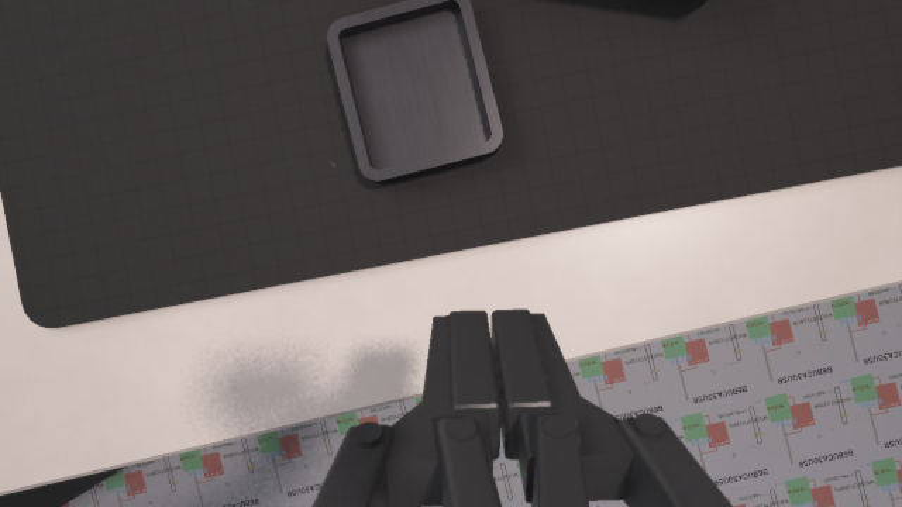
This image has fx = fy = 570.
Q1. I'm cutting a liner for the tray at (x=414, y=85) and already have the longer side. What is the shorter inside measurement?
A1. 5.5 cm.

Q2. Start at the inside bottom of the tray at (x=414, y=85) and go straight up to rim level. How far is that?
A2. 0.8 cm.

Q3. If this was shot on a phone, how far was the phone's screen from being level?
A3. 3°.

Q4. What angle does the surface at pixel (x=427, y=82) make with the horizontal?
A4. 0°.

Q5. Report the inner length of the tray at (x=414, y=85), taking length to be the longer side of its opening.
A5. 6.3 cm.

